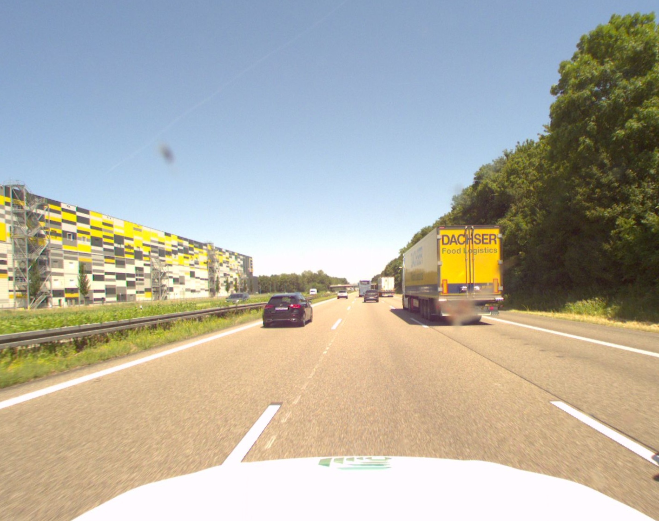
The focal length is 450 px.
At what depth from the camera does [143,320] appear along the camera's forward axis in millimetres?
16134

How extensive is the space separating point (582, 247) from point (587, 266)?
151 centimetres

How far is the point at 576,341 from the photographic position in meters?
11.7

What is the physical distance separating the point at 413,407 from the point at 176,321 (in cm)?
1584

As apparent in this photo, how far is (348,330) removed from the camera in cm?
1706

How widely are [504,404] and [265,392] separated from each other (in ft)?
11.4

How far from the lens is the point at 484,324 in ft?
59.3

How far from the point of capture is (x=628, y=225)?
2219 centimetres

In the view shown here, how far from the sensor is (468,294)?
54.4 feet

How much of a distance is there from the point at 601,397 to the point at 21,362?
36.1 feet

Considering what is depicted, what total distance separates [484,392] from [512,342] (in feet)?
21.4

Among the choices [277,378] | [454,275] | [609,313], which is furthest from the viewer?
[609,313]

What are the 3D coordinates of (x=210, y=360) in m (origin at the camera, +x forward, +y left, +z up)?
(10.25, 2.67, -2.27)

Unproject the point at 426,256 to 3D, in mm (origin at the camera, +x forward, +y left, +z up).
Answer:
(20721, -4576, 150)

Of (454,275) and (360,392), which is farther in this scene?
(454,275)

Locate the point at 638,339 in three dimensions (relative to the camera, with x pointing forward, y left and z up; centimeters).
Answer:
(1189, -851, -215)

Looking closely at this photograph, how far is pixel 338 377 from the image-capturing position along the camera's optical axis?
781cm

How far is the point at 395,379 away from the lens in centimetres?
751

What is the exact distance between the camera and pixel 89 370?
9.36 m

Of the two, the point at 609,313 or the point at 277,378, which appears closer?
the point at 277,378

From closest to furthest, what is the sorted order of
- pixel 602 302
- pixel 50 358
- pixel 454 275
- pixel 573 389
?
pixel 573 389, pixel 50 358, pixel 454 275, pixel 602 302

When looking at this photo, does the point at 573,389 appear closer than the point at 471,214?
Yes

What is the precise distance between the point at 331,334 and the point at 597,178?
62.3ft
